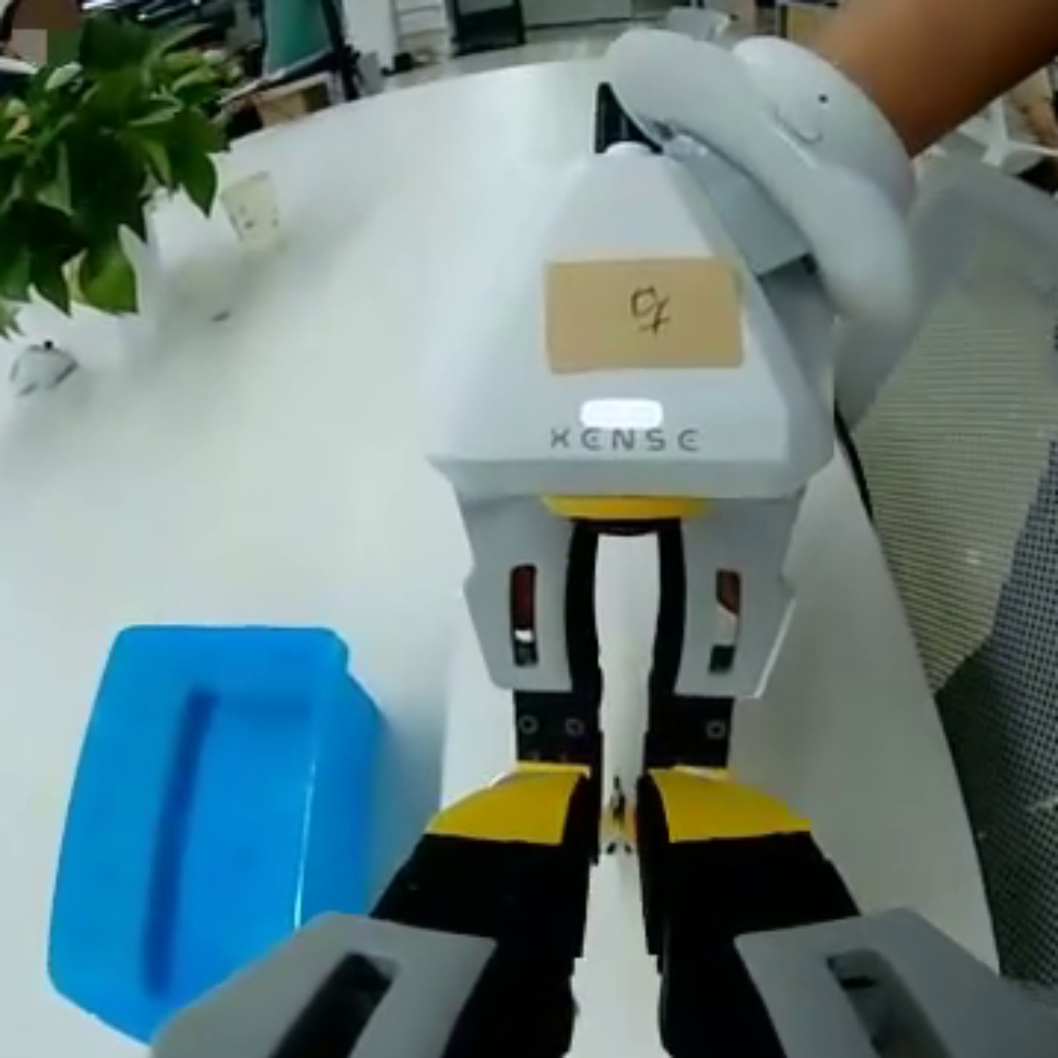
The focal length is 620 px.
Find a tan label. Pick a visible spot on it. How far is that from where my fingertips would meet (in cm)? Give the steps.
Where the fingertips would meet: at (630, 785), depth ≈ 11.6 cm
Tan label: at (620, 313), depth ≈ 8.0 cm
Ahead = object depth - fingertip depth = 8.0 - 11.6 = -3.6 cm
Right of the fingertips ≈ -0.3 cm
Down from the fingertips ≈ -8.2 cm
Distance = √(ahead² + right² + down²) = √((-3.6)² + (-0.3)² + (-8.2)²) = 9.0 cm
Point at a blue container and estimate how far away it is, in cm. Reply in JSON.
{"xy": [216, 829], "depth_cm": 19.3}
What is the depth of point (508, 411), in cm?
8.1
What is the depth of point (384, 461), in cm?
33.7
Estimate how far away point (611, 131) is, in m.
0.114
